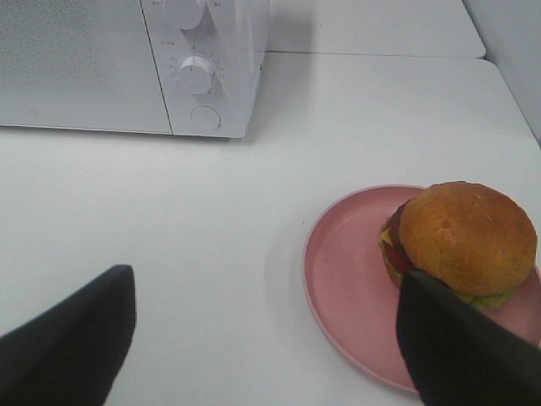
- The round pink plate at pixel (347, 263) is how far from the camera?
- It's about 40.0 centimetres away.
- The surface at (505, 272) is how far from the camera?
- It's about 29.8 centimetres away.
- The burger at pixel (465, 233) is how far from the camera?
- It's about 30.7 centimetres away.
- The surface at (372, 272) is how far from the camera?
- It's about 39.2 centimetres away.
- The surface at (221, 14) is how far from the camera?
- It's about 41.3 centimetres away.
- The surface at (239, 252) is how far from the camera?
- It's about 41.8 centimetres away.
